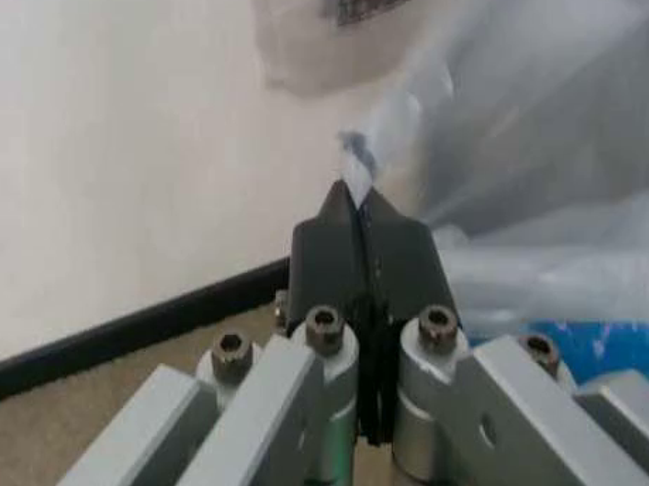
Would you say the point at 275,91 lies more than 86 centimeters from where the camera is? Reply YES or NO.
NO
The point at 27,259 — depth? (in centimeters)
52.7 centimeters or so.
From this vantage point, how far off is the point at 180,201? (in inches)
Approximately 21.2 inches.
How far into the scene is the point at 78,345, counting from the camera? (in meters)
It's 0.605 meters away.
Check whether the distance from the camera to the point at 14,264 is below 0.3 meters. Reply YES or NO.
NO
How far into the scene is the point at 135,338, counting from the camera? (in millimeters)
619 millimeters, roughly.
